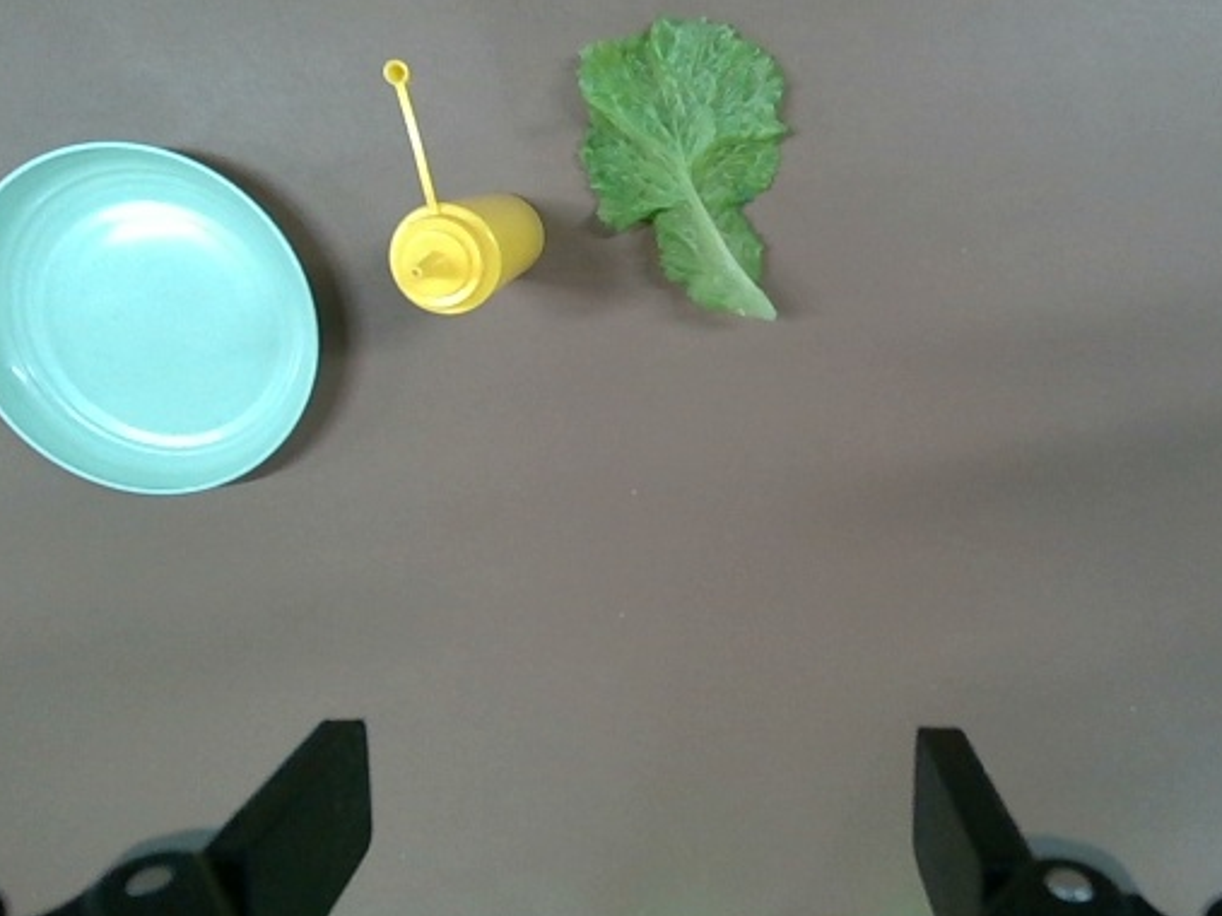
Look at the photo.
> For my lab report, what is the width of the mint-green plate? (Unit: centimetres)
19.8 cm
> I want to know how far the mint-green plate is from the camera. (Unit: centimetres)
53.4 cm
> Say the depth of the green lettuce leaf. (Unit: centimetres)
50.4 cm
